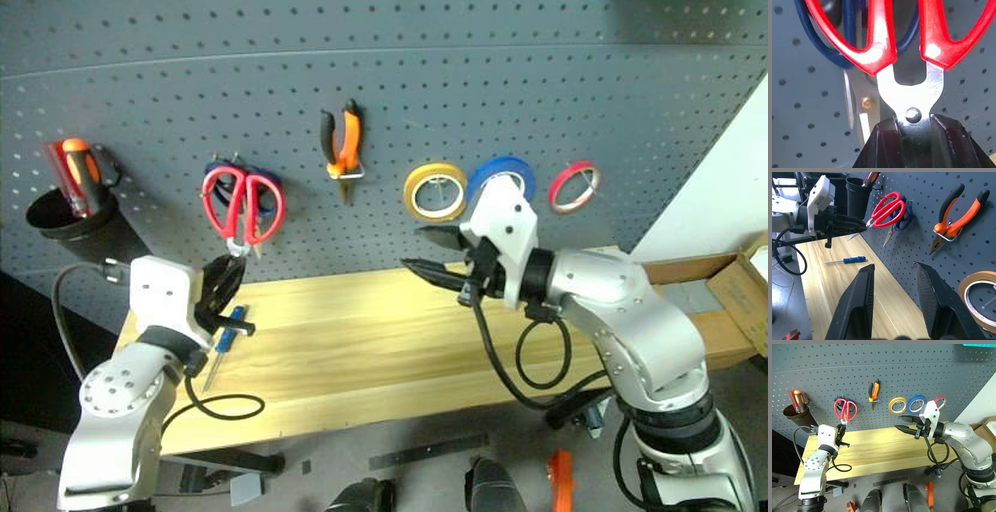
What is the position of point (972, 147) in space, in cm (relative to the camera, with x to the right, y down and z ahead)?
(2.7, 1.9, 7.8)

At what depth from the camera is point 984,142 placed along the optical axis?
31.5 cm

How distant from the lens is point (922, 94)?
0.318ft

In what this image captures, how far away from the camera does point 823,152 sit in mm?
251

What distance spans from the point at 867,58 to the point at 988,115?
0.239 m

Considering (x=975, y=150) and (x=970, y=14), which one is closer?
(x=975, y=150)

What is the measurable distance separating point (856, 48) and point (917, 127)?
36mm

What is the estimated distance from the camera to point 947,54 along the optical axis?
9.2cm

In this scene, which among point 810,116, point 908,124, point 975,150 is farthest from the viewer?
point 810,116

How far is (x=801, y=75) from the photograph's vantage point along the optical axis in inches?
8.21

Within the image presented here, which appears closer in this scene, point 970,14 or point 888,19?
point 888,19

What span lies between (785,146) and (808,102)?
50 millimetres

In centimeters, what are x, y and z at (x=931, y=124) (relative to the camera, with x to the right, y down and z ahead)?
(1.7, 1.5, 9.7)

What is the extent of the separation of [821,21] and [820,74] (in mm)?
121

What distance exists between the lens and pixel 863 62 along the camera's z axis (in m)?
0.095

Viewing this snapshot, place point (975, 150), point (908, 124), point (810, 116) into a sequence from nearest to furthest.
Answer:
1. point (975, 150)
2. point (908, 124)
3. point (810, 116)

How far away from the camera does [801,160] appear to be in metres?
0.248

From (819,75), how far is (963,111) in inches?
6.16

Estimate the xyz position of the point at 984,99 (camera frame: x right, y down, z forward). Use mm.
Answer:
(108, 17, 281)

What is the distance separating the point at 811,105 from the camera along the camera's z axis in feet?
0.730

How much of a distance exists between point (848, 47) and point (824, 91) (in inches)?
5.21

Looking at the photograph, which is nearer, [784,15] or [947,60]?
[947,60]

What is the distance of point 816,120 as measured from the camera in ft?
0.756
